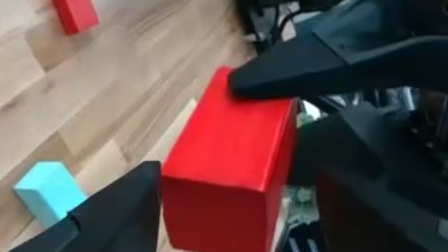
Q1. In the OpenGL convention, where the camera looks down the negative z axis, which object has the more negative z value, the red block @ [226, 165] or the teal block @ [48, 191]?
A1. the teal block

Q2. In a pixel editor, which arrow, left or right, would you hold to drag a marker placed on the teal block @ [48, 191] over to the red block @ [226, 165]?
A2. right

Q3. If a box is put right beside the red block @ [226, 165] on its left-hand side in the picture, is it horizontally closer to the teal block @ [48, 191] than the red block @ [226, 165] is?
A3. yes

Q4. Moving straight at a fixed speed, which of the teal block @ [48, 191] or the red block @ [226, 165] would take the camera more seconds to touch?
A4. the teal block

